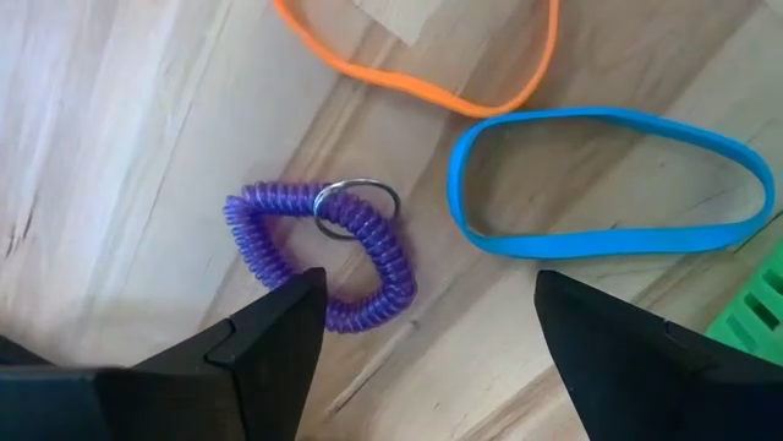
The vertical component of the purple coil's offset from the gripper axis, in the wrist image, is 1 inch up.
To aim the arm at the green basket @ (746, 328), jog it 3 inches right and 0 inches down.
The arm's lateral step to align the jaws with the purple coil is 2 inches left.
